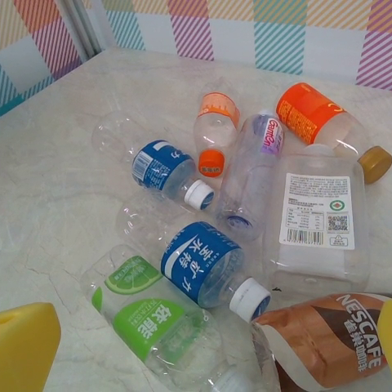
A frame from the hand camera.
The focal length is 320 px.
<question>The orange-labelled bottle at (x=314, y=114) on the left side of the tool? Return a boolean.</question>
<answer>false</answer>
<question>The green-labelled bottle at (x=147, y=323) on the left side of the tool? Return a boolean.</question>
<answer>true</answer>
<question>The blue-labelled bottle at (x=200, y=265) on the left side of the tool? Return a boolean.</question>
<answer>true</answer>
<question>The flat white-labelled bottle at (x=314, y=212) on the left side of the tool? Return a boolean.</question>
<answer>false</answer>
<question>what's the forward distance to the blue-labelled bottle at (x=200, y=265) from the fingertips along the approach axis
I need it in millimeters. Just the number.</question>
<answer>137</answer>
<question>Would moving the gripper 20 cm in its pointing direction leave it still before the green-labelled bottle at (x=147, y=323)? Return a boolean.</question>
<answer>false</answer>
